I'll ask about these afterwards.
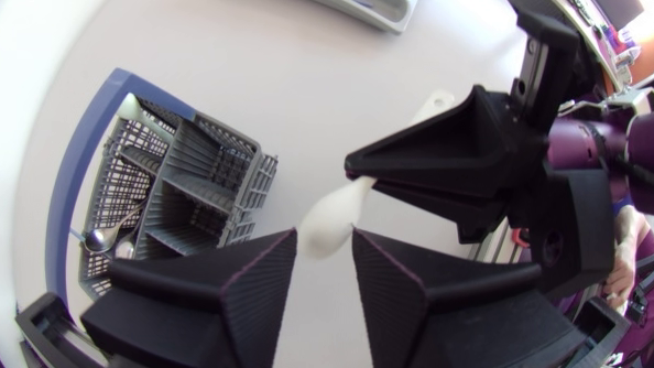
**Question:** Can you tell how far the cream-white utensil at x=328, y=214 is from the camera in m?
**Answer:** 0.113 metres

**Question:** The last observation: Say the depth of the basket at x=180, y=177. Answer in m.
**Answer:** 0.195 metres

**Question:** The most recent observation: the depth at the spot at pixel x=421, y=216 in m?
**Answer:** 0.314 metres

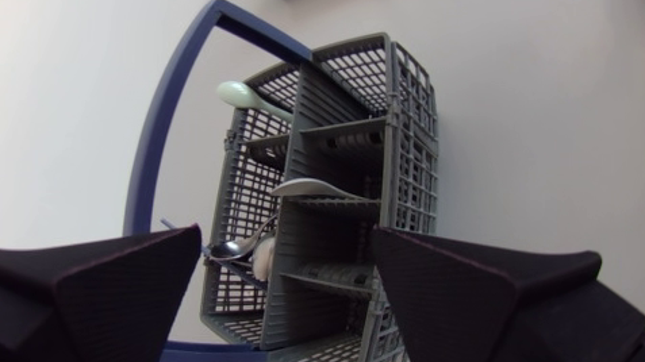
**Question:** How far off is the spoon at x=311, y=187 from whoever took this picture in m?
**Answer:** 0.193 metres

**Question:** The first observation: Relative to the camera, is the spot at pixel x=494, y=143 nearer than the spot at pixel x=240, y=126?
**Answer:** yes

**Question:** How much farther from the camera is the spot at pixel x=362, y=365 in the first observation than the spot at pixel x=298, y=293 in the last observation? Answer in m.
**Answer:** 0.085 metres

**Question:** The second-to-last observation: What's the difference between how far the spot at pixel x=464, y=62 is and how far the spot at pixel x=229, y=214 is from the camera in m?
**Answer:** 0.165 metres

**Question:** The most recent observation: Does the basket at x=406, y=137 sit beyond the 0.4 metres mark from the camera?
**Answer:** no

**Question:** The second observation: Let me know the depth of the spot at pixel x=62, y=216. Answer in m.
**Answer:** 0.449 metres

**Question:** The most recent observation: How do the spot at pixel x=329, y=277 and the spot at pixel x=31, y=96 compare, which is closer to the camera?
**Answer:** the spot at pixel x=329, y=277

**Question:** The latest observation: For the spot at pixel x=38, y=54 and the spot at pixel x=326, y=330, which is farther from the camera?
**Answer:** the spot at pixel x=38, y=54

